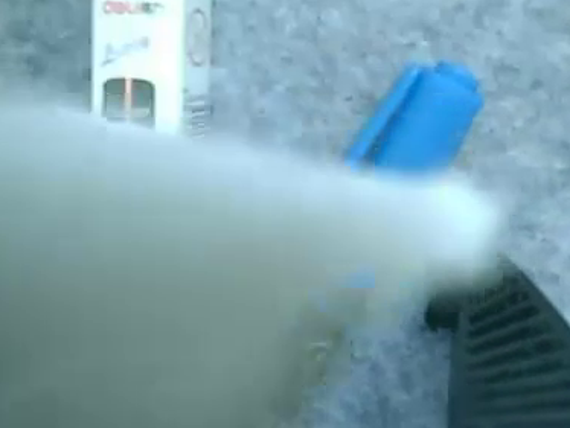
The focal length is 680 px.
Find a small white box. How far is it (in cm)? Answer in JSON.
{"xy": [153, 35], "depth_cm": 11.1}
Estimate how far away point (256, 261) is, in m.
0.119
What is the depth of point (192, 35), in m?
0.115
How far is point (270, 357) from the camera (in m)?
0.120
